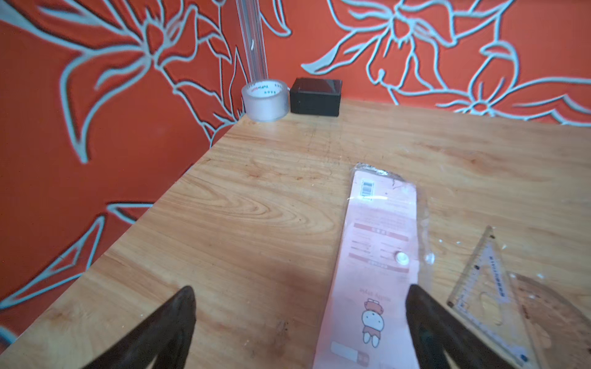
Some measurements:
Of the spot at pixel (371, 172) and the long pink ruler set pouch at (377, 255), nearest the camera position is the long pink ruler set pouch at (377, 255).
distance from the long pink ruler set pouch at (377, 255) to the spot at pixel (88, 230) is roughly 340 mm
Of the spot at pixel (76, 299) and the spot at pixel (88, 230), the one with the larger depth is the spot at pixel (88, 230).
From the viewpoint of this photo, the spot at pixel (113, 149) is 263 mm away.
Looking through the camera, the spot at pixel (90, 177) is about 246 mm away.
